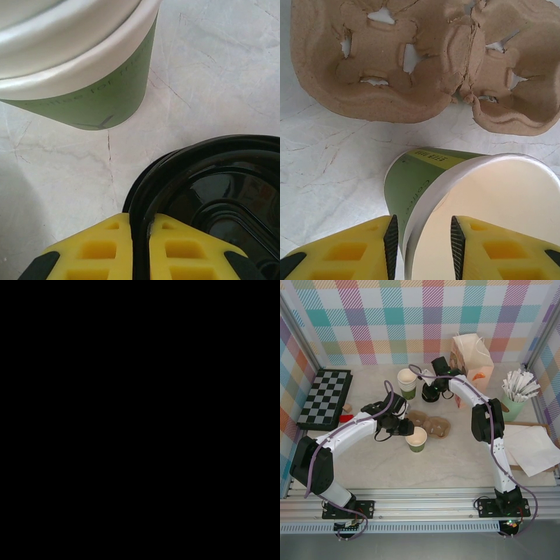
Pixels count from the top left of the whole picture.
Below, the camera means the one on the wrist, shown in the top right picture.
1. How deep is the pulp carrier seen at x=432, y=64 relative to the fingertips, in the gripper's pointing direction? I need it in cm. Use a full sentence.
In the pointing direction, the distance still to close between the jaws and the pulp carrier seen at x=432, y=64 is 10.8 centimetres.
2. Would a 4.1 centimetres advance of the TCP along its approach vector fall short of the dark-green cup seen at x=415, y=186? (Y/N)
N.
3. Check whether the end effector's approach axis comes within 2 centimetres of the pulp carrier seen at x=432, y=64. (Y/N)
N.
